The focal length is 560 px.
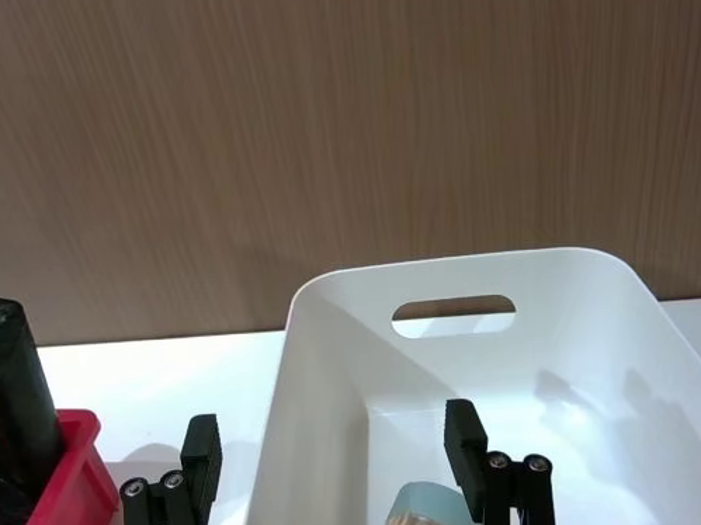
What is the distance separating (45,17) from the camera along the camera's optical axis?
1.201ft

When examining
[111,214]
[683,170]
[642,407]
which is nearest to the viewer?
[642,407]

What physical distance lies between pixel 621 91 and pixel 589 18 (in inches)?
2.15

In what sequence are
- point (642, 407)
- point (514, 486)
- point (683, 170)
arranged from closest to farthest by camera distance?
point (514, 486)
point (642, 407)
point (683, 170)

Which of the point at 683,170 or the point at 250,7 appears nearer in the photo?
the point at 250,7

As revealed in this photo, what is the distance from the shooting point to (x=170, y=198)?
43.7 centimetres

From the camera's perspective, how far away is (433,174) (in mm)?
413

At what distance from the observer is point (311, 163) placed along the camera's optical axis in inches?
16.28

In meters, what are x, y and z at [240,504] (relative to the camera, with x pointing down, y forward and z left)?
(0.156, 0.355, 0.071)

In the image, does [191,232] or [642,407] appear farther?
[191,232]

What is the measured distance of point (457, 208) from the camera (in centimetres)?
42.7

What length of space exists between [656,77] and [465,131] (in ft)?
0.407

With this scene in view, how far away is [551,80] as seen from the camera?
371mm

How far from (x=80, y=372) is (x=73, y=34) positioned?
291mm

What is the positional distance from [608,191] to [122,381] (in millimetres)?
422

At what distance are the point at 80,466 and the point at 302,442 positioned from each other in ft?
0.441

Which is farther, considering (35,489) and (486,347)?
(486,347)

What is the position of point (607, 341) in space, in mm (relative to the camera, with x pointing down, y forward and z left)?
(47, 338, -153)

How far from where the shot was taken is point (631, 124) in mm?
383

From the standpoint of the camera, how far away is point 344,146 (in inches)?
15.95

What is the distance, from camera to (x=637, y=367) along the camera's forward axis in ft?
1.011

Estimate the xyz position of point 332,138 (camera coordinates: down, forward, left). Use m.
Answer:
(-0.091, 0.402, 0.014)

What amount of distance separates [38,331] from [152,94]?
11.00 inches
